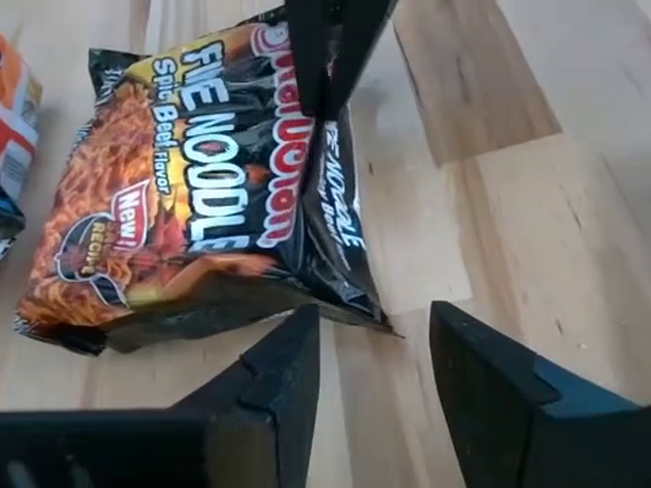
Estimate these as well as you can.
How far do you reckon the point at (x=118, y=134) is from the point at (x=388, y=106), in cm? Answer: 10.2
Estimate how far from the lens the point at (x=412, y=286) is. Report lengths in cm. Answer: 13.7
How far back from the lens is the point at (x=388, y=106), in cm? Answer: 17.4
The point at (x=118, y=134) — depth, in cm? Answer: 16.2
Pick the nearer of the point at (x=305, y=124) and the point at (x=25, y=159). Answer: point at (x=305, y=124)
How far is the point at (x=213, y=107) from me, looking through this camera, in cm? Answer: 15.6
